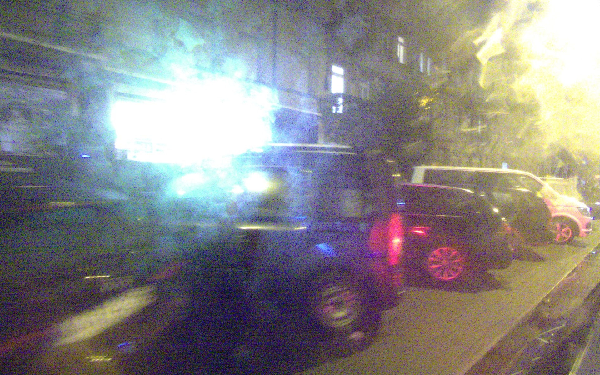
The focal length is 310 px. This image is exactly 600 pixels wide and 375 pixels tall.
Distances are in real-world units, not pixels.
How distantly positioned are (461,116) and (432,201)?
1003 inches

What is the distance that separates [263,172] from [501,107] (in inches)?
1472

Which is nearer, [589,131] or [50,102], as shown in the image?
[50,102]

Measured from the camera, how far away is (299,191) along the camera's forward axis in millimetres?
3226

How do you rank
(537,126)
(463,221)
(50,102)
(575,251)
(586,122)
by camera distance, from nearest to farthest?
(463,221)
(575,251)
(50,102)
(586,122)
(537,126)

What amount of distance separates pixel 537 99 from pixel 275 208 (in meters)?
51.0

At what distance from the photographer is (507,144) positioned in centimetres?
3087

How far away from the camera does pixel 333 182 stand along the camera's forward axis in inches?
137

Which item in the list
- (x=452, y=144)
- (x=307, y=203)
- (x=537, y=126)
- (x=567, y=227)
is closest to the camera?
(x=307, y=203)

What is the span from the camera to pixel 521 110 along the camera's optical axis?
37.4 meters

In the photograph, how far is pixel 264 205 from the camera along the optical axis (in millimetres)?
3503

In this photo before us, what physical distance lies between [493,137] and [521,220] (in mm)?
29503

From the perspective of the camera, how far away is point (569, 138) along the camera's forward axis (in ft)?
101

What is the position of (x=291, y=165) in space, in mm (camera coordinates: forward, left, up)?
(3271, 51, 184)

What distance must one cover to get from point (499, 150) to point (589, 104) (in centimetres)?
927

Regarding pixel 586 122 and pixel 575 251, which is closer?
pixel 575 251

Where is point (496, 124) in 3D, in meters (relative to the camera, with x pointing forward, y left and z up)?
(32.43, -20.91, 6.01)

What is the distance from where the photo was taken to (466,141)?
27.0 m

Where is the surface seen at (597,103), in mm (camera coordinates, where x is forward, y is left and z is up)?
(35556, -34613, 8869)

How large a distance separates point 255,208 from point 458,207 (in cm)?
344

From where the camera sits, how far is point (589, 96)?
3040 cm

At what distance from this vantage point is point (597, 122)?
30.9 m

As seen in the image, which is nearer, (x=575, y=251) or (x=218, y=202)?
(x=218, y=202)
